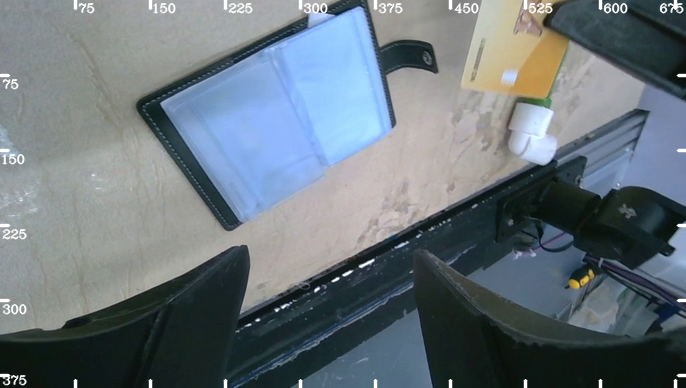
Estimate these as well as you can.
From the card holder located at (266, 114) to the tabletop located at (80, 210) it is 0.12 metres.
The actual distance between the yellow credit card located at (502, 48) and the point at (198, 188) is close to 0.20 metres.
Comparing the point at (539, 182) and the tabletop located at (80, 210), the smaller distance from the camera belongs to the tabletop located at (80, 210).
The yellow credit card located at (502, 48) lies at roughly 0.20 metres from the camera.
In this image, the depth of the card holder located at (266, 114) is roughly 0.22 metres.
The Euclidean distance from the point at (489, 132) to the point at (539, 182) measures 0.15 metres.
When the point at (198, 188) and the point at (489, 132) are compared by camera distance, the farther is the point at (489, 132).
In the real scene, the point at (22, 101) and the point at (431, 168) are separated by 0.30 metres, point to point.
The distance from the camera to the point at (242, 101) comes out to 0.21 metres.
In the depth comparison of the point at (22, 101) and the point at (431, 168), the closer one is the point at (22, 101).
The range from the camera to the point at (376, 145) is 0.30 metres.
